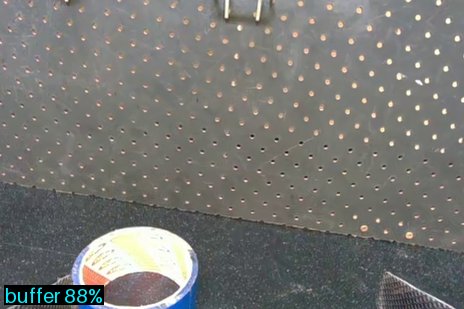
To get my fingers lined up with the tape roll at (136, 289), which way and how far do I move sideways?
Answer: left 3.3 inches
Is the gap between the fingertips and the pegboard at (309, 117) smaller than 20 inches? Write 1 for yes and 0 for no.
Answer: 1
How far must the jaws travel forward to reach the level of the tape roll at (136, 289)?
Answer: approximately 5.1 inches
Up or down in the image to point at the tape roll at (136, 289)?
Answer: down
